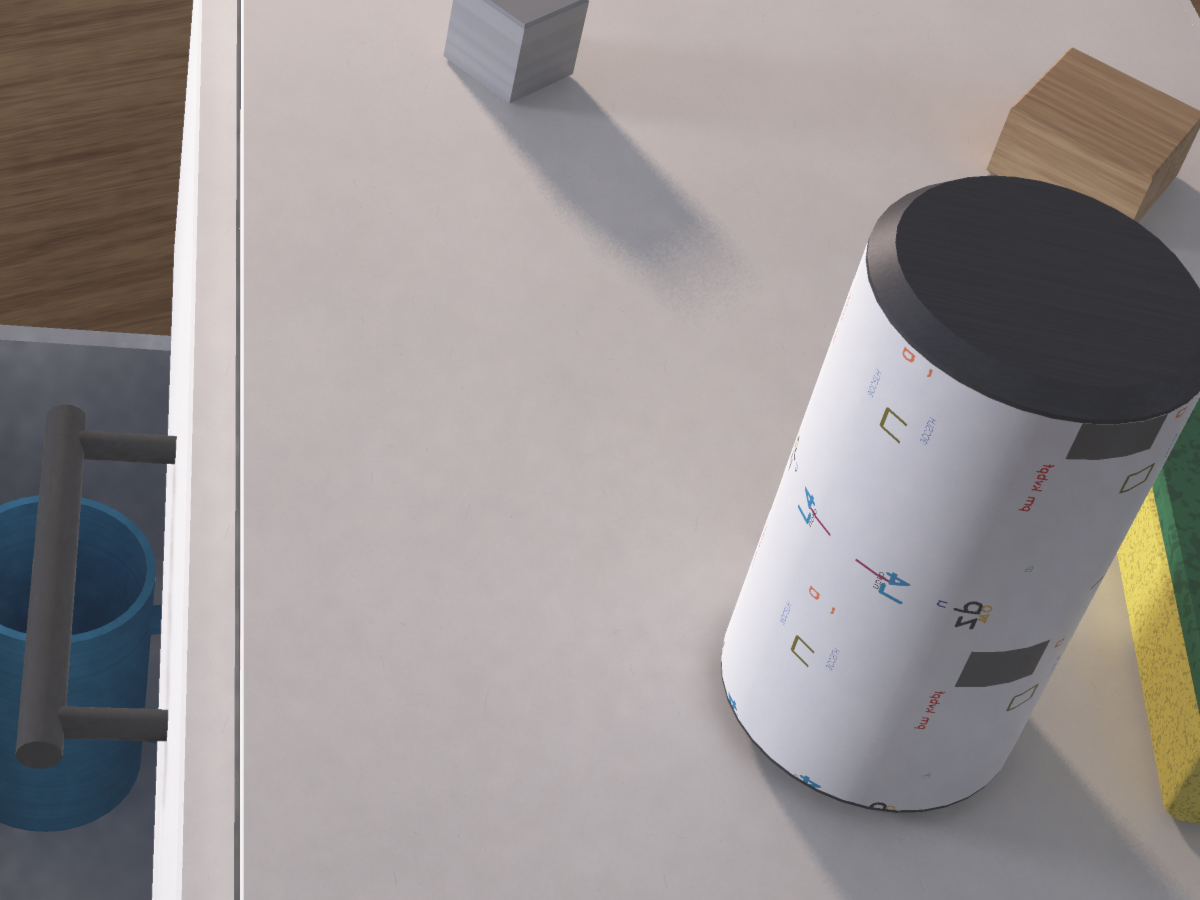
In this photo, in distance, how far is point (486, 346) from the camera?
1.742 feet

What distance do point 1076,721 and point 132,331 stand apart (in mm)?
922

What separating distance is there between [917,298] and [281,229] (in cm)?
22.0

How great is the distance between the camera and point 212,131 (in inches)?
23.15

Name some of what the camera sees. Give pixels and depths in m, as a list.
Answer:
- block (1097, 135): 0.610 m

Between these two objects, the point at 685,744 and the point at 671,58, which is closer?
the point at 685,744

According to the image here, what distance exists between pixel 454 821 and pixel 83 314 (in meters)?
0.902

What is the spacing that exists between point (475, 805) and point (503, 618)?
0.051 meters

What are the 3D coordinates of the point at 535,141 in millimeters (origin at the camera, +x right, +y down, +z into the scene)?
(-18, -85, 595)

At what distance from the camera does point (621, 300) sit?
554 mm

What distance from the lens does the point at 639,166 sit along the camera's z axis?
0.596 metres

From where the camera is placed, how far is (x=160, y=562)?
2.831ft

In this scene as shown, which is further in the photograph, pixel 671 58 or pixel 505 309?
pixel 671 58

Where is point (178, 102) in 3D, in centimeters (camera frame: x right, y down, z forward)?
(-23.4, -19.3, 120.2)

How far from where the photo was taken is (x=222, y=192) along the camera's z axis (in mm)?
570

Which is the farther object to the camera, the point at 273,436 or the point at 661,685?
the point at 273,436

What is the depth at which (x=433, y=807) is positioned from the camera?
0.430m

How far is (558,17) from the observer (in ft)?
1.957
